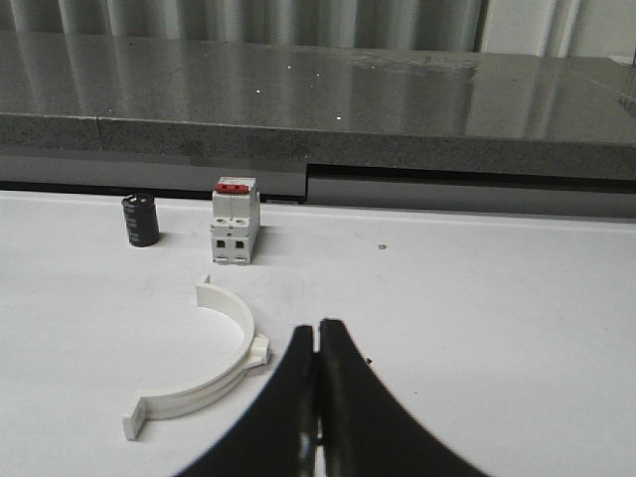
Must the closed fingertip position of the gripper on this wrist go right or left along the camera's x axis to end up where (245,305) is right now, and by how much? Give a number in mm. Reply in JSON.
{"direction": "left", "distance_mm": 57}

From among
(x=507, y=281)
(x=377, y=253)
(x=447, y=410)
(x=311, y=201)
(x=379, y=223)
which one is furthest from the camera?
(x=311, y=201)

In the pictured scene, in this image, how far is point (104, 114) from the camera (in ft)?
1.818

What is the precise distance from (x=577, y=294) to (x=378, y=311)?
18.9 centimetres

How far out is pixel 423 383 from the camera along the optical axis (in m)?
0.348

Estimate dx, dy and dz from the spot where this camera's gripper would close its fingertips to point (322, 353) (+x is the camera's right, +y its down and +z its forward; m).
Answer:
(-0.001, -0.007, -0.020)

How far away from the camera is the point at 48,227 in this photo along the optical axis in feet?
1.735

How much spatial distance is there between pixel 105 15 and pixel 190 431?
3.303 feet

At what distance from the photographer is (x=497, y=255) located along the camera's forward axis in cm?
50.4

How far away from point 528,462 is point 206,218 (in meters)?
0.392

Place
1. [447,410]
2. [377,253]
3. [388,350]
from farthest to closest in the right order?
1. [377,253]
2. [388,350]
3. [447,410]

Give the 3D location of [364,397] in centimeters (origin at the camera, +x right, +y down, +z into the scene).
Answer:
(0.8, 2.8, 8.1)

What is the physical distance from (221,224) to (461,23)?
824 mm

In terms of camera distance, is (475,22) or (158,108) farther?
(475,22)

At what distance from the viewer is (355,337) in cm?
38.8

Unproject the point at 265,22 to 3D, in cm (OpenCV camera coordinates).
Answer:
(-10.3, -43.3, 104.3)

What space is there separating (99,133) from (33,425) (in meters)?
0.339

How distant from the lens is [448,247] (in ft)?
1.689

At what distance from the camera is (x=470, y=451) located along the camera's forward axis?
0.300 m

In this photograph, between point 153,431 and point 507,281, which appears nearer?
point 153,431

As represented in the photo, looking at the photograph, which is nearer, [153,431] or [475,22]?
[153,431]

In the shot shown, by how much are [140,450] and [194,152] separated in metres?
0.340

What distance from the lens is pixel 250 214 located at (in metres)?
0.468

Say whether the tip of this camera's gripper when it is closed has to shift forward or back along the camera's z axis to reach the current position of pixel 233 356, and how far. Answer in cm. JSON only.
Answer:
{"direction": "forward", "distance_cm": 22.3}

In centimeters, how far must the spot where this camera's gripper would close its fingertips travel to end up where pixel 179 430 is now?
23.1

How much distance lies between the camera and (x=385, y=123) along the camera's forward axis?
562 millimetres

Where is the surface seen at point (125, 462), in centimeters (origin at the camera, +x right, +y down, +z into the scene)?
(-11.0, 13.7, 28.7)
